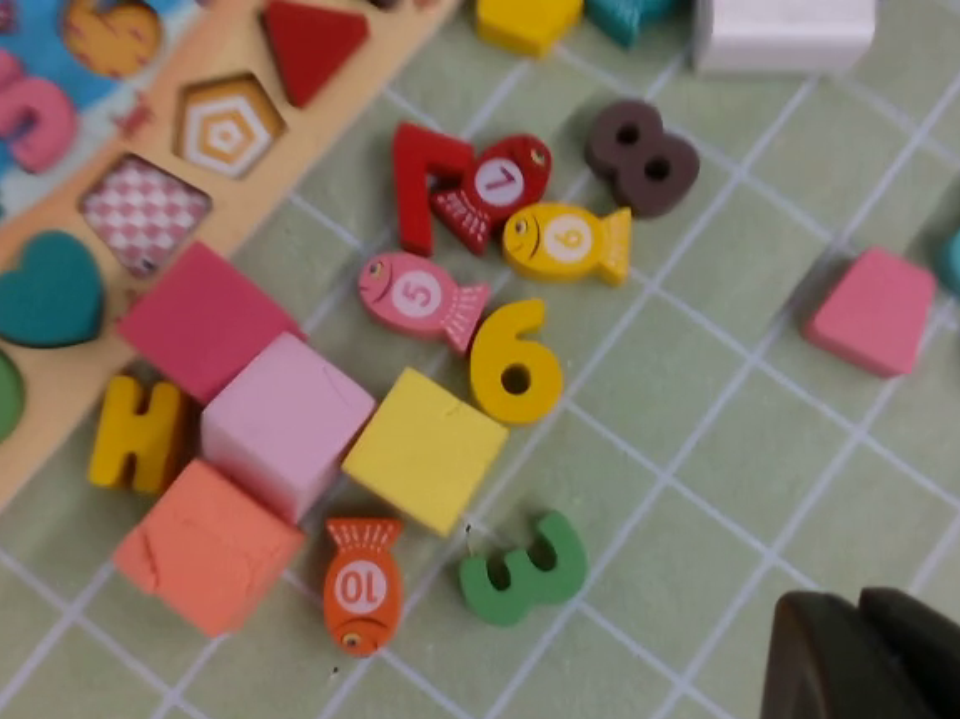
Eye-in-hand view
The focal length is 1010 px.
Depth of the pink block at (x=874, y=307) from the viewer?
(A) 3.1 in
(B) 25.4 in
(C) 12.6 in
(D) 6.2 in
(C)
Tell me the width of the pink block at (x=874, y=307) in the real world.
1.2 in
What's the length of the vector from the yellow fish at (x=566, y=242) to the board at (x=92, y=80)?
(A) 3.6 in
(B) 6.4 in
(B)
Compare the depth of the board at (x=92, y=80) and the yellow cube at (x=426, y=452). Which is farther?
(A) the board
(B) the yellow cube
(A)
